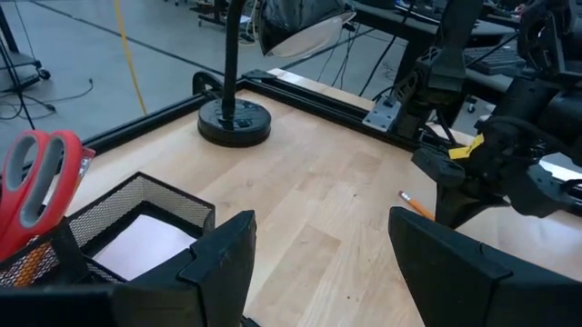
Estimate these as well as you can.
[request] What depth does the camera see the point at <336, 27> at?
[reply] 0.36 m.
[request] Distance of the point at <55, 224> from the lens?
[reply] 0.20 m.
[request] What depth would a depth sensor at the camera report for the point at <19, 222>?
[reply] 0.19 m.
[request] From the camera, how far is the point at <85, 134>?
[reply] 1.89 m.
